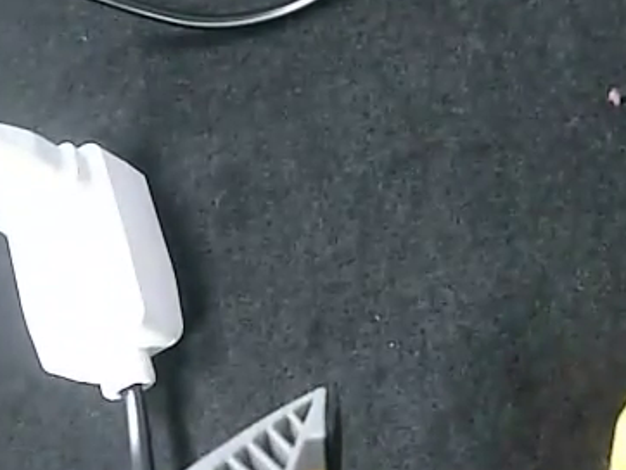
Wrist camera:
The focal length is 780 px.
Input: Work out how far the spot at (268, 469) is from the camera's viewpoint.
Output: Looks like 10.7 cm.
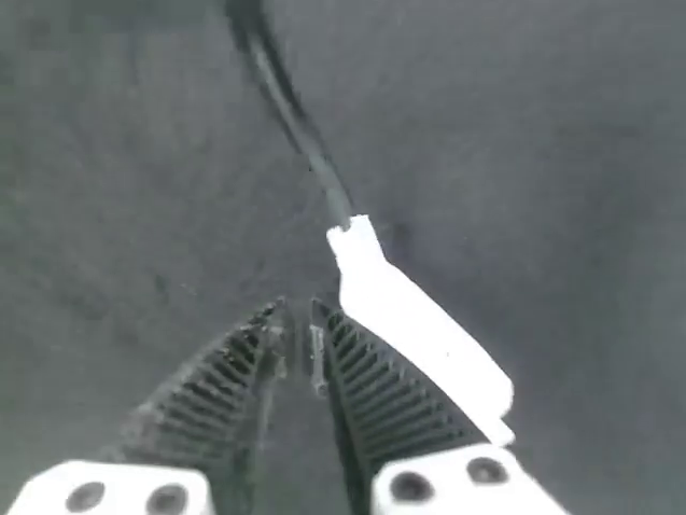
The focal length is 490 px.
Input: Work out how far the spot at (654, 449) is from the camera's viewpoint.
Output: Looks like 20.7 cm.
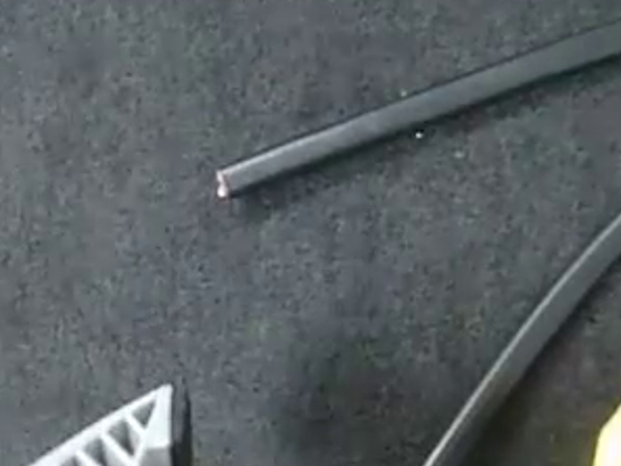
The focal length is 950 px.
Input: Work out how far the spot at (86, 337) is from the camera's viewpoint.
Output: Looks like 15.0 cm.
